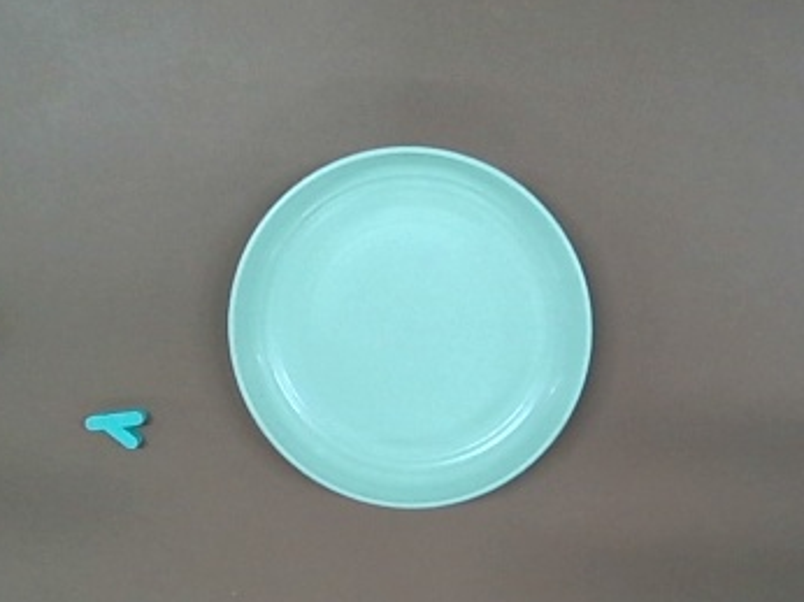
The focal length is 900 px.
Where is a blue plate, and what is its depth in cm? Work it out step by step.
Location: (412, 301)
Endpoints: (228, 326), (591, 326)
Span in pixels = 591 − 228 = 363 px
Physical span ≈ 19.8 cm
Depth = focal length × physical span / span in pixels = 900 × 19.8 / 363 = 49.1 cm
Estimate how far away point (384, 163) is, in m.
0.478
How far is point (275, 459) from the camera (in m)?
0.537
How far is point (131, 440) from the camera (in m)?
0.530
